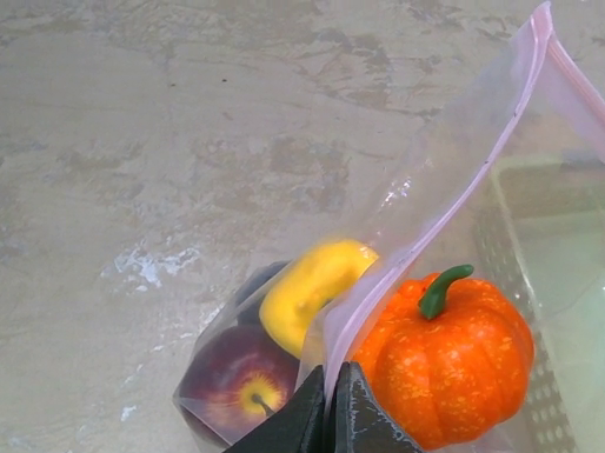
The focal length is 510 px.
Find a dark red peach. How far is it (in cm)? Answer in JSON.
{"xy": [235, 377], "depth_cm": 26.7}
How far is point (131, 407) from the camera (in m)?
0.37
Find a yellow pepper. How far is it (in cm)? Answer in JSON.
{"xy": [311, 288], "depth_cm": 25.1}
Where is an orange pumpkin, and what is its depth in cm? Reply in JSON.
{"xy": [447, 360], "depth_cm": 18.5}
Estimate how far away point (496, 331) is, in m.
0.19
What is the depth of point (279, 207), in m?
0.45
